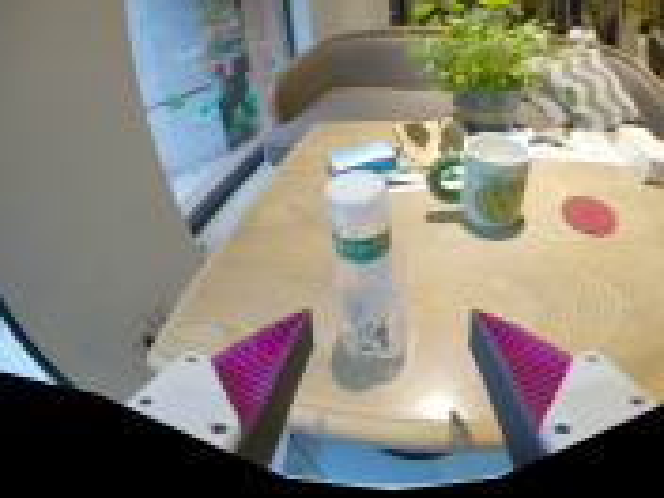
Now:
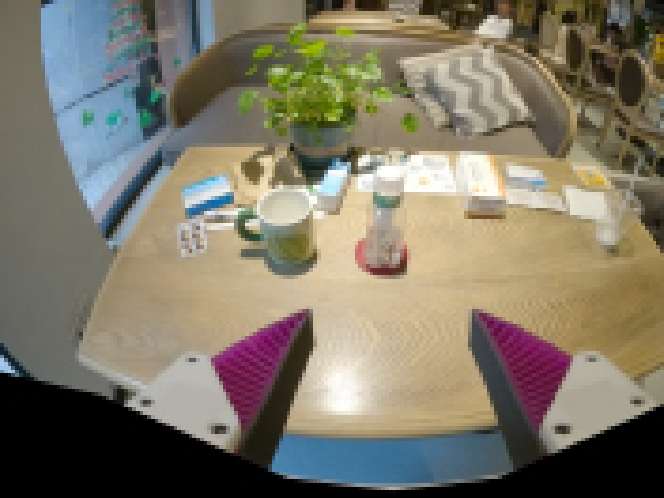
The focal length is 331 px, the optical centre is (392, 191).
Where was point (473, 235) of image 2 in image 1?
[657, 200]
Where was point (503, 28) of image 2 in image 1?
[590, 38]
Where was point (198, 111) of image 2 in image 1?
[304, 108]
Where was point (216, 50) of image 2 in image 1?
[318, 50]
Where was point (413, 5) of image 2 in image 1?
hidden
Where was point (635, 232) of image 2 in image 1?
out of view
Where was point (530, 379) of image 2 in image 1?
on the gripper
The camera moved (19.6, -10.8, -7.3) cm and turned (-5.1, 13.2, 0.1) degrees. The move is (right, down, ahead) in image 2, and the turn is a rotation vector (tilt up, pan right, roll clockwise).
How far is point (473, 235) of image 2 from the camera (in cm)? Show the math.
Match in image 1: (657, 200)
Lens distortion: too large to triangulate
Depth ≈ 58.5 cm
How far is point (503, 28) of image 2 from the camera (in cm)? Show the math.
Match in image 1: (590, 38)
Lens distortion: too large to triangulate
Depth ≈ 276.2 cm
